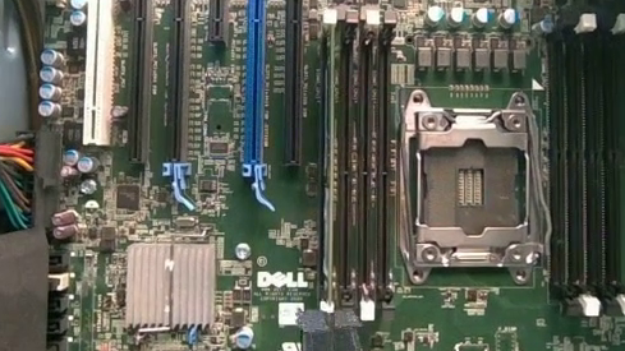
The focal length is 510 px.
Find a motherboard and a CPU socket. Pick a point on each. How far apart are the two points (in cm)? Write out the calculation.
Motherboard: pixel (363, 118), depth ≈ 27.0 cm
CPU socket: pixel (465, 166), depth ≈ 26.9 cm
Offset in the image plane ≈ 6.1 cm
Depth offset = 27.0 - 26.9 = 0.1 cm
Total distance = sqrt(offset in the image plane^2 + depth offset^2) = sqrt(6.1^2 + 0.1^2) = 6.1 cm
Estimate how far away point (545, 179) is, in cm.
27.2
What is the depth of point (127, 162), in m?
0.27
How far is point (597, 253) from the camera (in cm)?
26.8
